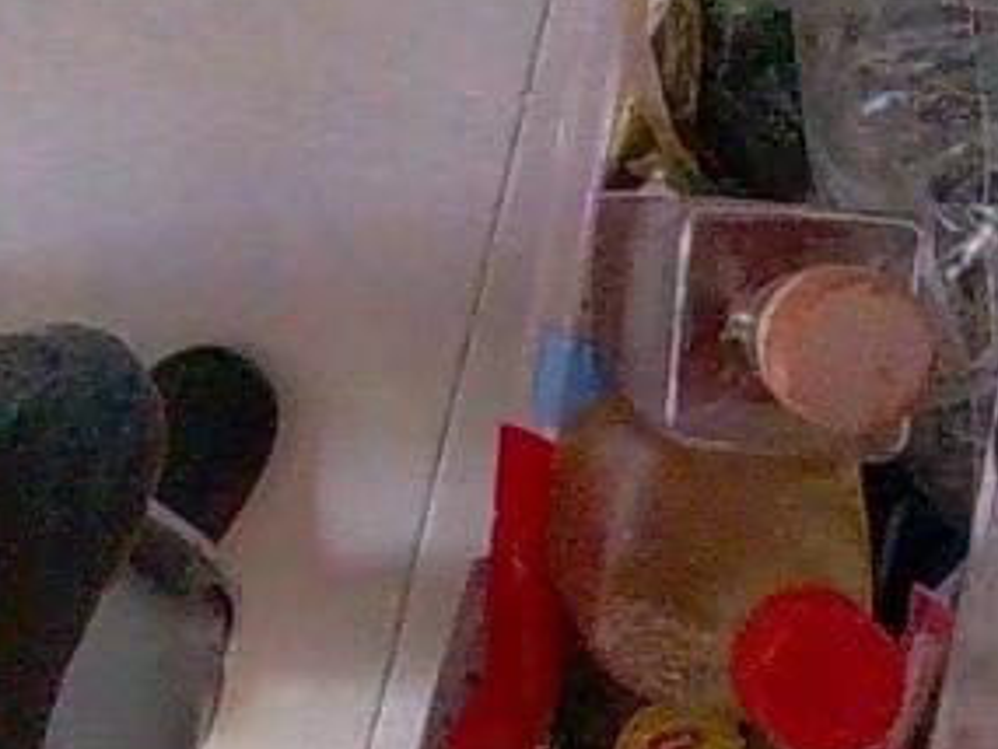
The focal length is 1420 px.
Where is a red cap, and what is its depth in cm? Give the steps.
Pixel: (810, 659)
Opposite edges: (753, 611), (882, 740)
Apparent size = √((882 - 753)² + (740 - 611)²) = 182 px
Physical size ≈ 4.0 cm
Distance from the camera = focal length × physical size / apparent size = 1420 × 4.0 / 182 = 31.2 cm
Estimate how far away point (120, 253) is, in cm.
64.5
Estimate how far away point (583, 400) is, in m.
0.436
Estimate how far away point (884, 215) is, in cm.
35.7
